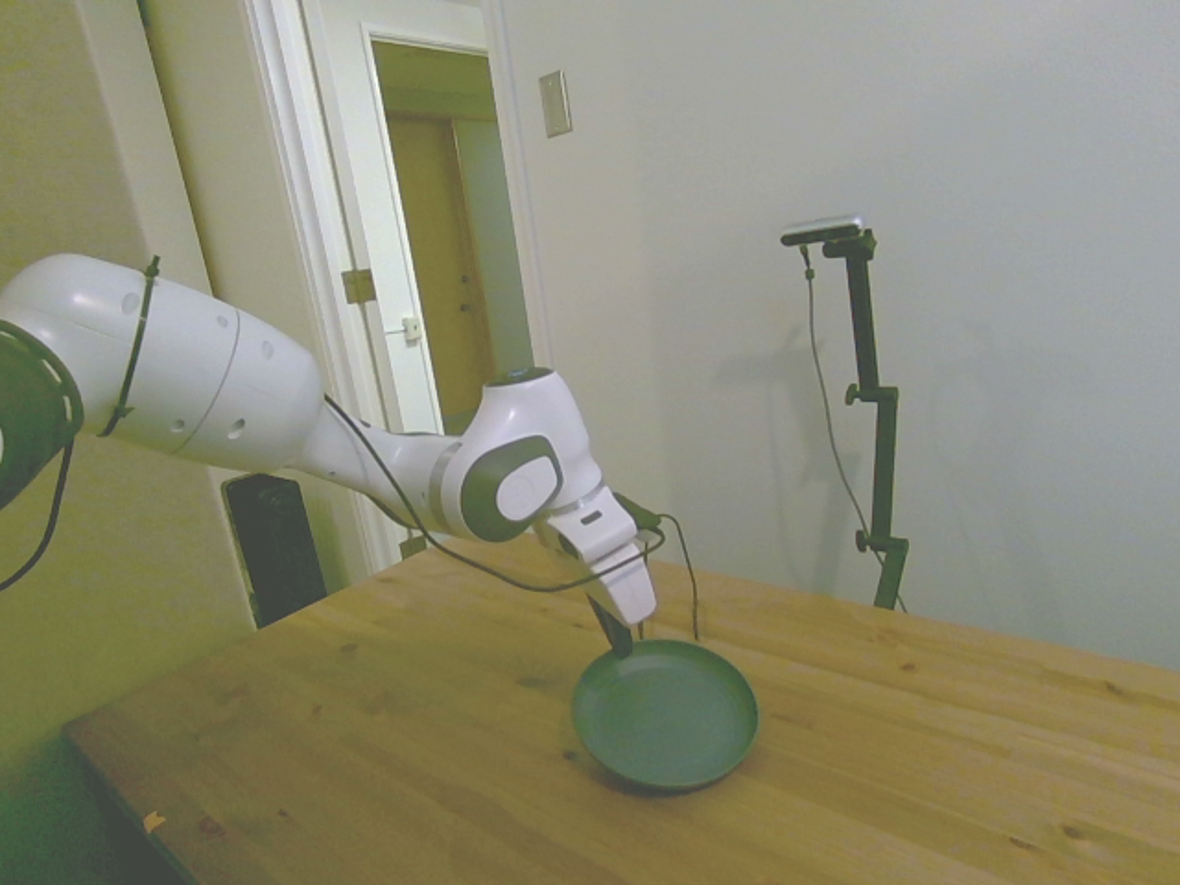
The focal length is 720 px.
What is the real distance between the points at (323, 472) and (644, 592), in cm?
31.6
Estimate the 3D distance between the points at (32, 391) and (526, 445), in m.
0.361
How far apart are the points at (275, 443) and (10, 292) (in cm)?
16.3
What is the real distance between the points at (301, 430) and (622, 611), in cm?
34.2
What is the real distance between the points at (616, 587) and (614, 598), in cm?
1.1
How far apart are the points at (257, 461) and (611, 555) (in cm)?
32.9
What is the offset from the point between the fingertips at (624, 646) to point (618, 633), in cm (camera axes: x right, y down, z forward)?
-0.7, -2.1, -2.3
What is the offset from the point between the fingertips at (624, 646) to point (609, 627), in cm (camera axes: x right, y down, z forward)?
-1.8, -2.9, -2.9
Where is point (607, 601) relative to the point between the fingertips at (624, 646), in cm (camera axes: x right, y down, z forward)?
-2.1, -7.3, -10.2
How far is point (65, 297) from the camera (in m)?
0.400
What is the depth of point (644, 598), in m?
0.693
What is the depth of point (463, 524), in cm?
62.3
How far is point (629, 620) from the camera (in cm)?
69.2
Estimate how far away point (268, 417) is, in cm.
47.2
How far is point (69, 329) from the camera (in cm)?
40.0
